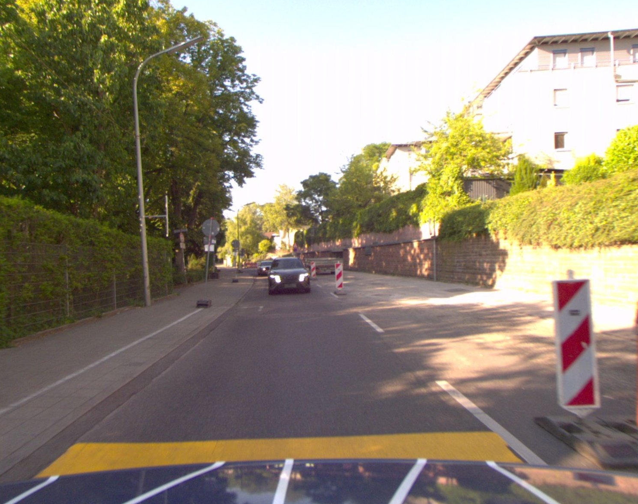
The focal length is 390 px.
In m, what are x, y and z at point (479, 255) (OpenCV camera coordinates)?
(6.64, 0.17, 17.00)

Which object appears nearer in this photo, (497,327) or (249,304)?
(497,327)

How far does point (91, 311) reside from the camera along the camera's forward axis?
10.3m

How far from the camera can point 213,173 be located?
24819 mm

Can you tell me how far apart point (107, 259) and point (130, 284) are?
201 centimetres

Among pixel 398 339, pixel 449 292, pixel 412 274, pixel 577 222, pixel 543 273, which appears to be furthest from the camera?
pixel 412 274

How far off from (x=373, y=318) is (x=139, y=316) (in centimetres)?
666

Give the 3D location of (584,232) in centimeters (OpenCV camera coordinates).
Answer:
(689, -48, 1084)

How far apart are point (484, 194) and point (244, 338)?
17721mm

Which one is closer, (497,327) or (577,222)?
(497,327)

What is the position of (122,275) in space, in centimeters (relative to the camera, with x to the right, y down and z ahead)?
(-614, 72, 1171)

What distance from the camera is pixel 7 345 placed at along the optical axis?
6.45 meters

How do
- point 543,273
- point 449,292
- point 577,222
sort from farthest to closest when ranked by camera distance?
point 449,292
point 543,273
point 577,222

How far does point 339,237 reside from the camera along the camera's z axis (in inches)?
1816

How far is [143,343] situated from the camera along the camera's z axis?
24.6ft

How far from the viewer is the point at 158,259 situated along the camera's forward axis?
1524 cm

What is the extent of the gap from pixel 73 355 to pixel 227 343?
2.79 metres

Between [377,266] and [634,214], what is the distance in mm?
23157

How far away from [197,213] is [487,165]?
65.9 ft

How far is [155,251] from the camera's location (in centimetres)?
1531

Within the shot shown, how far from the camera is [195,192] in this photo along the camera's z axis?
110 ft

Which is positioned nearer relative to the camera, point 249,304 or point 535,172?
point 249,304

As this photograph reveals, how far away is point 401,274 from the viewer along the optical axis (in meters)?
27.1
